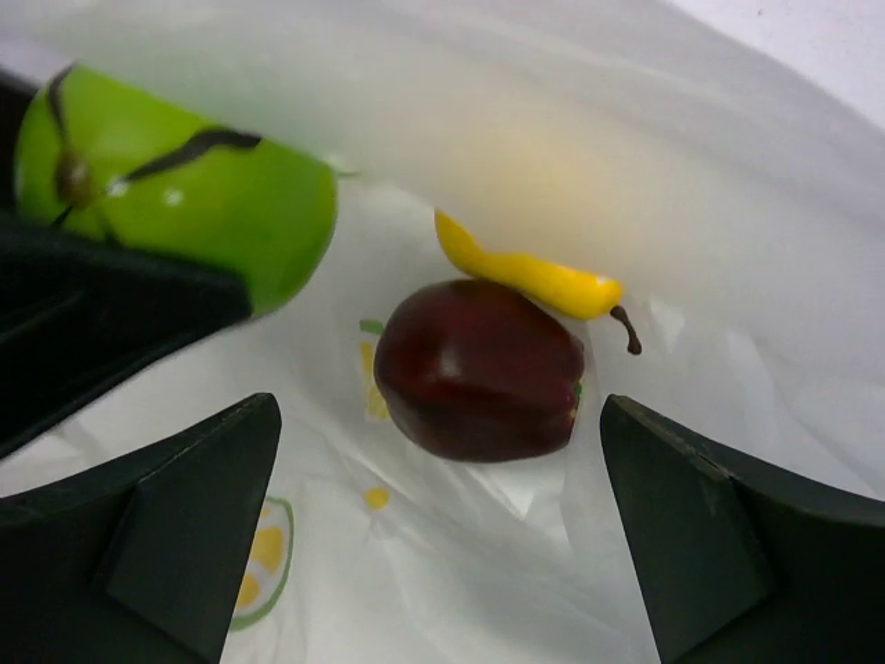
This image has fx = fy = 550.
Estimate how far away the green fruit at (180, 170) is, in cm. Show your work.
Actual size ≈ 3.2 cm
Edges: (146, 251), (203, 118)
Size in the image = √((203 - 146)² + (251 - 118)²) = 145 px
Distance from the camera = focal length × actual size / size in the image = 550 × 3.2 / 145 = 12.1 cm
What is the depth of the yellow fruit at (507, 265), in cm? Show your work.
Actual size ≈ 9.4 cm
Edges: (438, 238), (620, 309)
Size in the image = √((620 - 438)² + (309 - 238)²) = 195 px
Distance from the camera = focal length × actual size / size in the image = 550 × 9.4 / 195 = 26.5 cm
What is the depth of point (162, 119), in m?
0.118
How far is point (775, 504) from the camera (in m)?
0.073
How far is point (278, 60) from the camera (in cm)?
33.5
